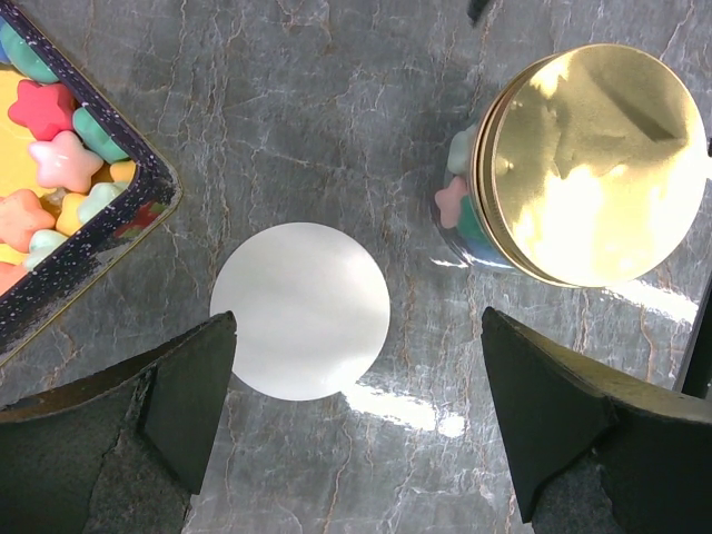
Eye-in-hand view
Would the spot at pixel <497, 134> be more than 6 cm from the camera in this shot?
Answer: Yes
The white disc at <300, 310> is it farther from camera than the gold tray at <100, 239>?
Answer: Yes
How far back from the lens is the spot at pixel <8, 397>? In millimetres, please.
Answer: Roughly 179 mm
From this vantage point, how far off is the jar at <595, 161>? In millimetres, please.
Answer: Roughly 144 mm
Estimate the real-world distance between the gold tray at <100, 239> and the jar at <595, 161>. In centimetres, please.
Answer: Roughly 16.6 cm
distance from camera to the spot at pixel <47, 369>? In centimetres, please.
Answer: Roughly 18.1 cm
